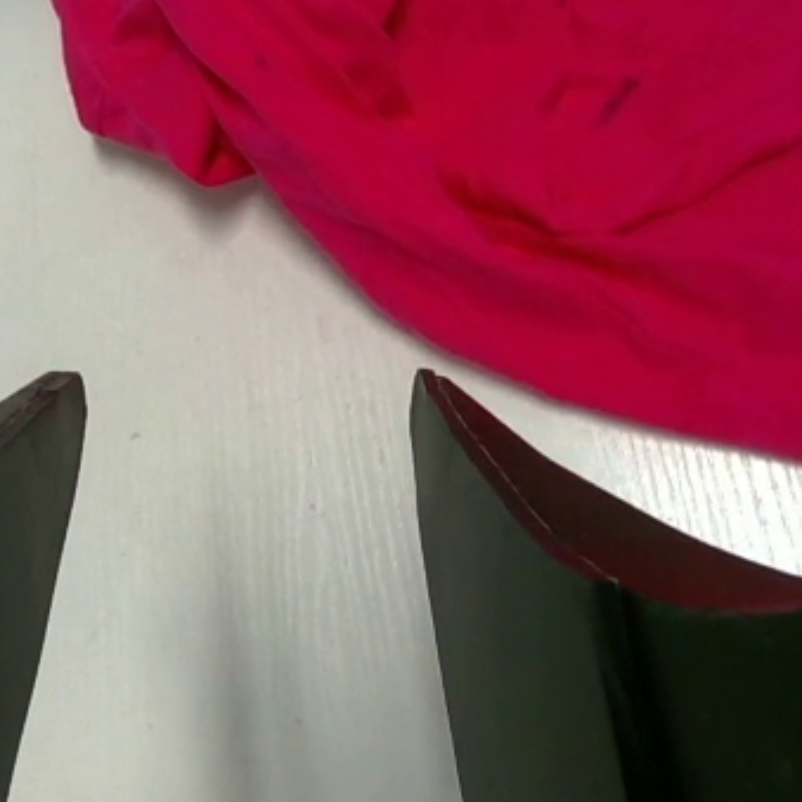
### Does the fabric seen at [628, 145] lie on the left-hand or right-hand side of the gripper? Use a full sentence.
Measured against the claw, the fabric seen at [628, 145] lies right.

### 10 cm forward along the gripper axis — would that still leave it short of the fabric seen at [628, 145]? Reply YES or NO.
YES

